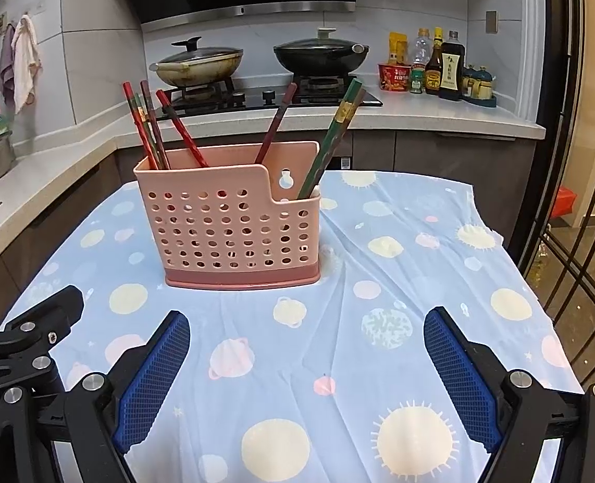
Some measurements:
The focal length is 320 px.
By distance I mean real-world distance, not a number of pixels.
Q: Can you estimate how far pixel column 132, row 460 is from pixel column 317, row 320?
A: Straight line: 22.4 cm.
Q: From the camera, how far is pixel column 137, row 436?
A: Its depth is about 6.8 cm.
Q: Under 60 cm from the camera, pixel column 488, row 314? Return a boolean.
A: true
